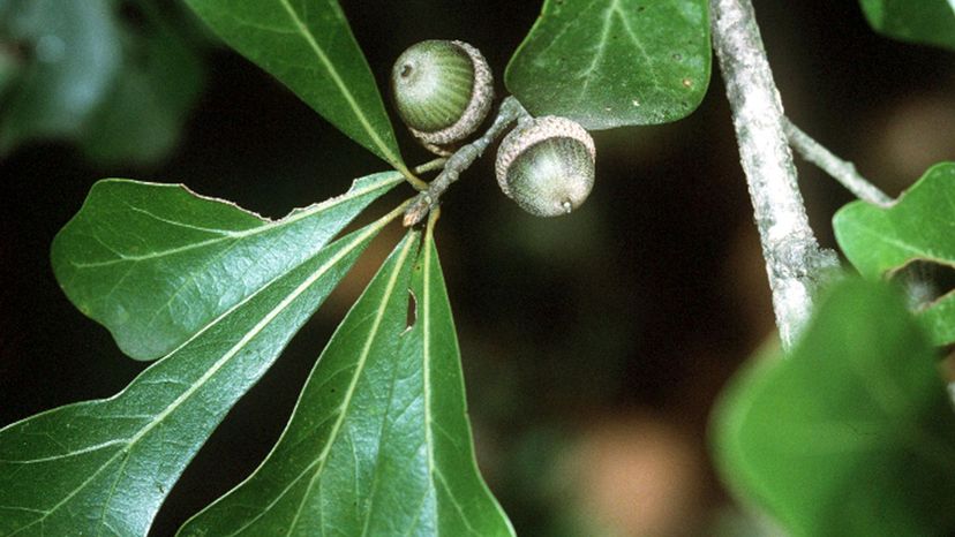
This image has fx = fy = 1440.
Question: Which is greater in size, the green leaf at pixel 182,255 or the tree branch at pixel 834,166?
Answer: The green leaf, in real size.

Question: Actual length of the acorn stem at pixel 464,160, please. Use inches.
Answer: Approximately 0.9 inches.

Question: Estimate the real-world distance between the green leaf at pixel 182,255 and the tree branch at pixel 834,166. Use inches.
Answer: About 3.4 inches.

